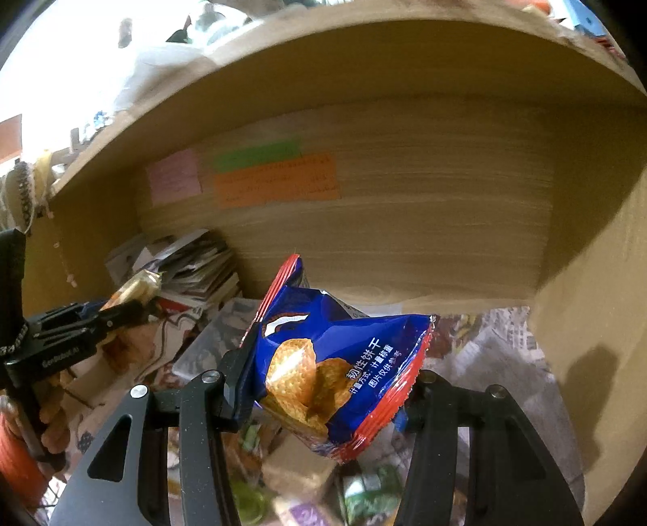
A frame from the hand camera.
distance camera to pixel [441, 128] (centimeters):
23.9
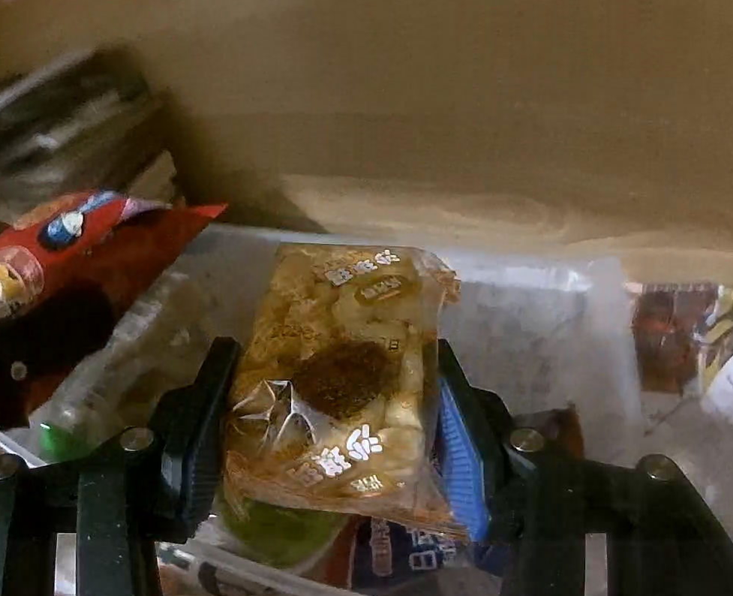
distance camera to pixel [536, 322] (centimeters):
27.1
